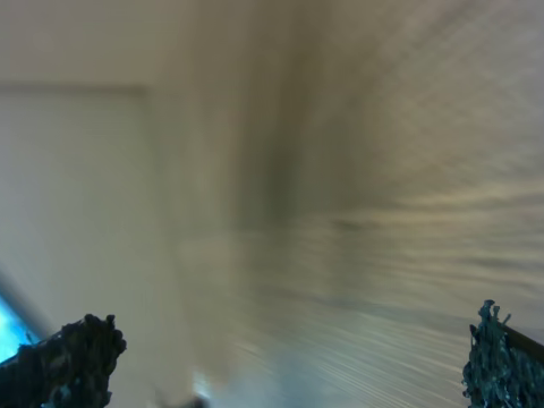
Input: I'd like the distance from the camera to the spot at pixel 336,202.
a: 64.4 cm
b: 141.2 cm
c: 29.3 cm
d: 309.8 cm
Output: c
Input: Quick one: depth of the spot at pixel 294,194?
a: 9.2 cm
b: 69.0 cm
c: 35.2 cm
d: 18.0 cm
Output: c
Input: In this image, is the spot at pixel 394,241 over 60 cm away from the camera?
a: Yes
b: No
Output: b
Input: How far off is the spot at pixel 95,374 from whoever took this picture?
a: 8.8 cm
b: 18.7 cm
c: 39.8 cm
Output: a
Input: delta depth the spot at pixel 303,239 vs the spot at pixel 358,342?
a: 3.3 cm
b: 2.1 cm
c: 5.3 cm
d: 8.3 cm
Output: c
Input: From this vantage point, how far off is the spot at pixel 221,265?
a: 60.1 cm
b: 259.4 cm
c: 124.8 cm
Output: a
